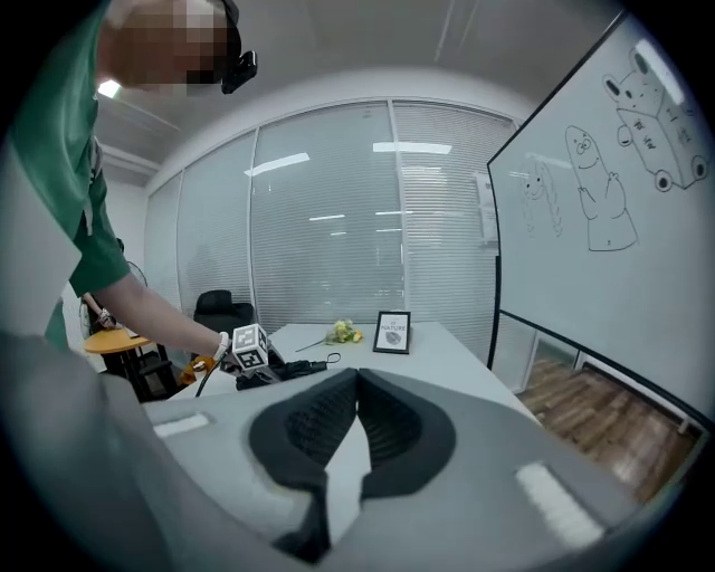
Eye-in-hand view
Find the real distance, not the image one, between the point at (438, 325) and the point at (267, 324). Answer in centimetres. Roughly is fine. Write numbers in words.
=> One hundred nineteen centimetres.
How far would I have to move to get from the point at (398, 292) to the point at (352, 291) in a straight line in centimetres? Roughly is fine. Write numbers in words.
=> Twenty-nine centimetres.
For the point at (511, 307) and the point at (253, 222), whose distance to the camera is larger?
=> The point at (253, 222).
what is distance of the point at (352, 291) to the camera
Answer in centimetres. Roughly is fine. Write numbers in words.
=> One hundred eight centimetres.
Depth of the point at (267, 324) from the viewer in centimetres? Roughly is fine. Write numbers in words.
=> One hundred eighteen centimetres.
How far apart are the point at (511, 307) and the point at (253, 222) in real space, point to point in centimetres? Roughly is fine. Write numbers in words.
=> One hundred seventy-six centimetres.
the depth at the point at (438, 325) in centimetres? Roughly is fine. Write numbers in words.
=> Ninety-three centimetres.
